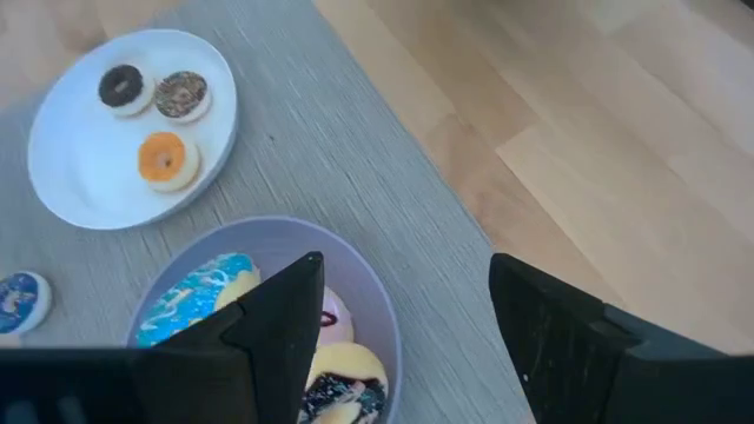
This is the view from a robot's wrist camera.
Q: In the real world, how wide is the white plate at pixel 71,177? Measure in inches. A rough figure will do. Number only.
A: 8
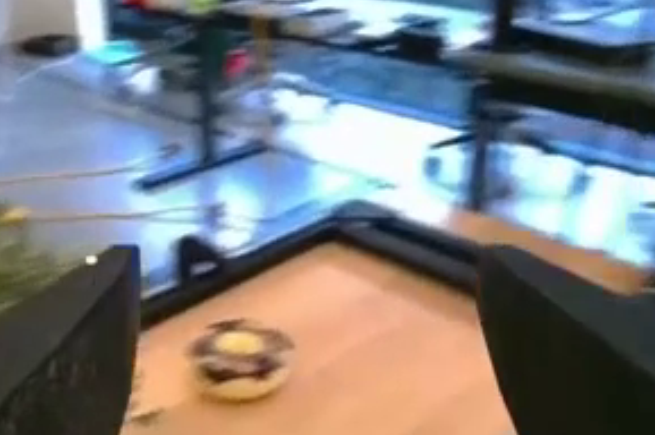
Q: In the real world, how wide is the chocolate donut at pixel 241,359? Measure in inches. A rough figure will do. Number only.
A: 3
